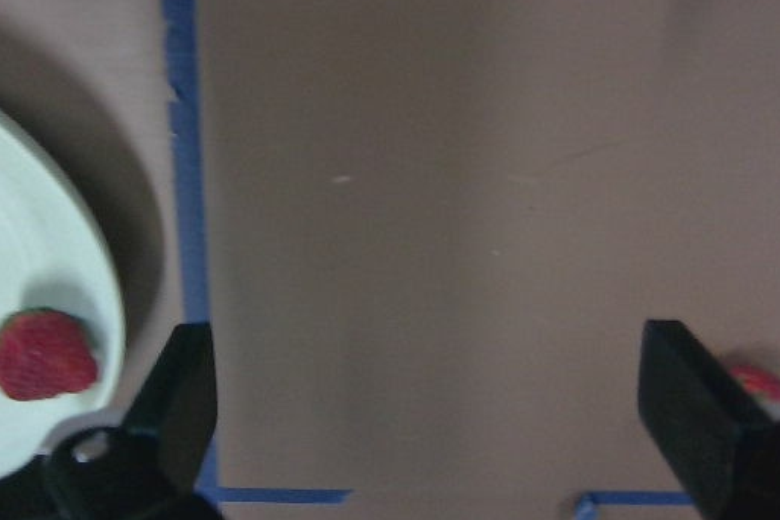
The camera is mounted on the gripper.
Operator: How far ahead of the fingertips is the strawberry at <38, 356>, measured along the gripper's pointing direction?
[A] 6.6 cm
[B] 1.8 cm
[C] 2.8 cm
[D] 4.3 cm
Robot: A
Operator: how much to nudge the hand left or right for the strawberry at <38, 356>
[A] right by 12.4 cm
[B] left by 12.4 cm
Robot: B
